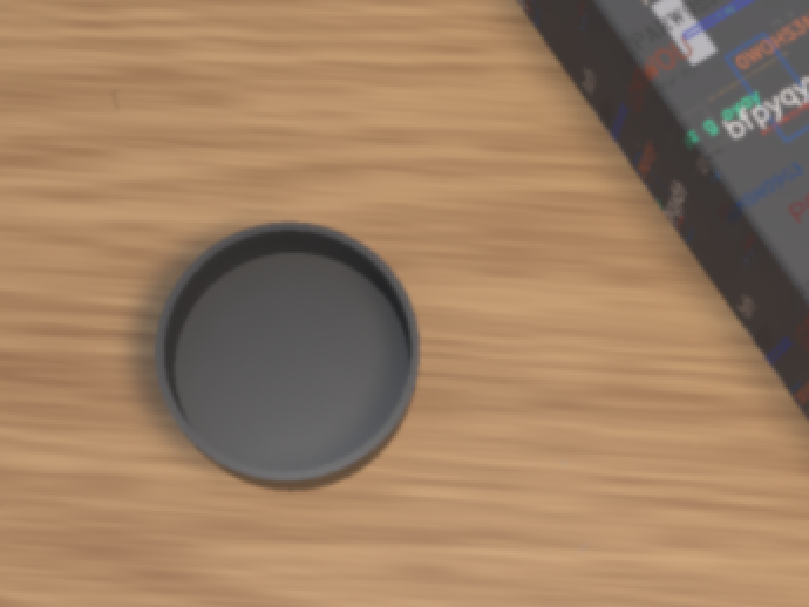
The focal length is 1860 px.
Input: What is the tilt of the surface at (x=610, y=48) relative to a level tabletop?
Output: 89 deg
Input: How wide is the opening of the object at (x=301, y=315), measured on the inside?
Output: 46 millimeters
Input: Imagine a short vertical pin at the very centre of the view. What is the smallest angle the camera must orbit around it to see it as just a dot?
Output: 14 deg
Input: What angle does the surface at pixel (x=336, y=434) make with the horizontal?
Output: 0 deg
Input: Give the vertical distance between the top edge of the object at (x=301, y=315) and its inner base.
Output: 15 millimeters
